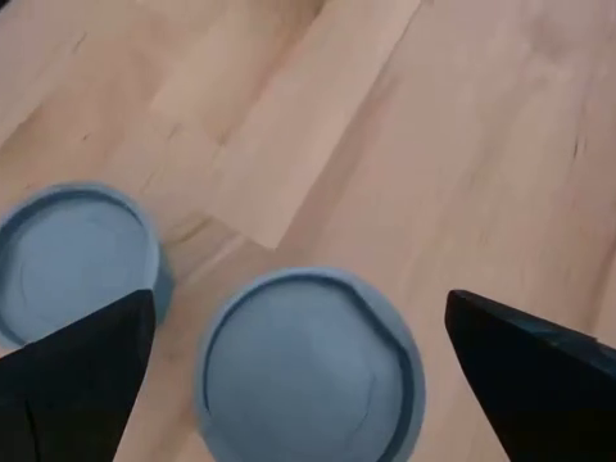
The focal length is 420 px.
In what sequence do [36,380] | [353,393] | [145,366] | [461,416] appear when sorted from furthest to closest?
[461,416], [353,393], [145,366], [36,380]

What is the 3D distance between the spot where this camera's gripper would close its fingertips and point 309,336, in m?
0.019

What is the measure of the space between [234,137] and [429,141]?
0.098m

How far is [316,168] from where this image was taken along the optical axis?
7.98 inches

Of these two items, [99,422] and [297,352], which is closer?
[99,422]

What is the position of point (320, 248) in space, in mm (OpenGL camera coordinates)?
(5, -8, -189)

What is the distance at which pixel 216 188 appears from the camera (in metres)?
0.192

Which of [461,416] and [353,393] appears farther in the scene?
[461,416]

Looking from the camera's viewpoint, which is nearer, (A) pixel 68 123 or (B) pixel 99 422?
(B) pixel 99 422

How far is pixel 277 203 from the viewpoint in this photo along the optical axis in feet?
0.635

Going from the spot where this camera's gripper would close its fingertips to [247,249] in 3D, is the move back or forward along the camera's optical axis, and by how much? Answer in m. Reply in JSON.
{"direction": "forward", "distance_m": 0.074}

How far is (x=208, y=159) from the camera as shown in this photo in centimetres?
19.6

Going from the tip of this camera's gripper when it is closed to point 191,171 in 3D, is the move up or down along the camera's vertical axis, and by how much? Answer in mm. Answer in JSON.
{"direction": "up", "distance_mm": 47}

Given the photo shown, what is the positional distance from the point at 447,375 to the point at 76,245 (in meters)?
0.156

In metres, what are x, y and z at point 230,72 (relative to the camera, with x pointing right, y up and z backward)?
(-0.041, 0.083, -0.215)

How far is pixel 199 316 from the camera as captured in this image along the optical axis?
17.1cm

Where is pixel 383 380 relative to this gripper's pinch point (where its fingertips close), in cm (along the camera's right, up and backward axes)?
(2.1, -2.4, -1.2)

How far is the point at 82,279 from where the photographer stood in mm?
141

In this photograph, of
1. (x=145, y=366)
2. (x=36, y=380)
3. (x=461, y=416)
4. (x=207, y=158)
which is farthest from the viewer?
(x=207, y=158)

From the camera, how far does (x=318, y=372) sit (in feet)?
0.396

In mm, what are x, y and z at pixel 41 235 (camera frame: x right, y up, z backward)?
(-99, -2, -145)

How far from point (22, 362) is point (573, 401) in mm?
90

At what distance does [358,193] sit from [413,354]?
0.313ft

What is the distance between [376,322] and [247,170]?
103 mm

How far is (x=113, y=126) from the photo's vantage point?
19.6 centimetres

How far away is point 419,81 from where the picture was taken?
0.229 meters

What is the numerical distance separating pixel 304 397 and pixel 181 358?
6.9 centimetres
